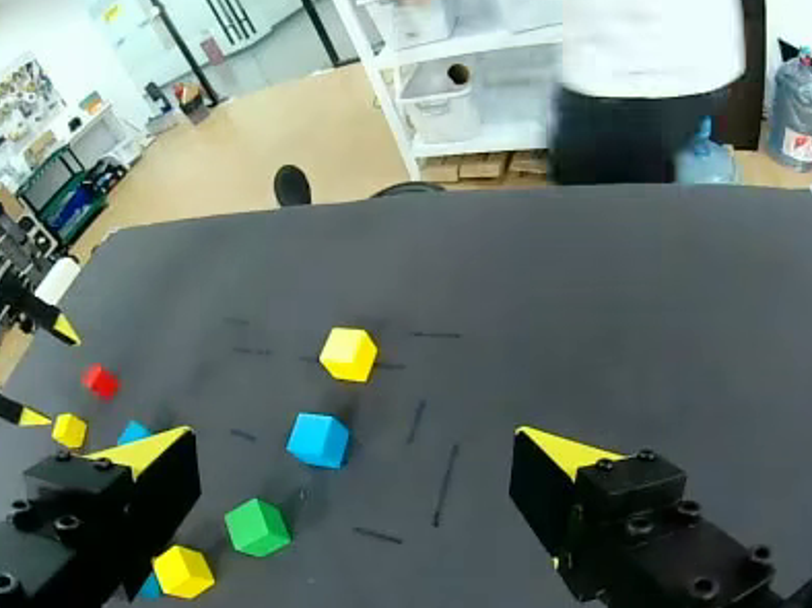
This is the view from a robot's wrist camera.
Is it wrong to say that the yellow cube @ (349,353) sits right of the red cube @ (97,378) from the camera's point of view?
no

Which side of the frame, right or left, is free of the red cube @ (97,378)?
right

After exchanging the positions of the blue cube @ (318,442) and the red cube @ (97,378), would the camera see the red cube @ (97,378) as the nearer of the two?
yes

If the robot shifts sideways to the camera's left, does it go toward or away from the green cube @ (258,532)?
toward

Would the green cube @ (258,532) be right of centre in a horizontally flipped copy of this image?
yes

Suppose one were moved onto the camera's line of sight to the other, both keeping their distances. Which of the blue cube @ (318,442) or the red cube @ (97,378) would do the blocking?
the blue cube

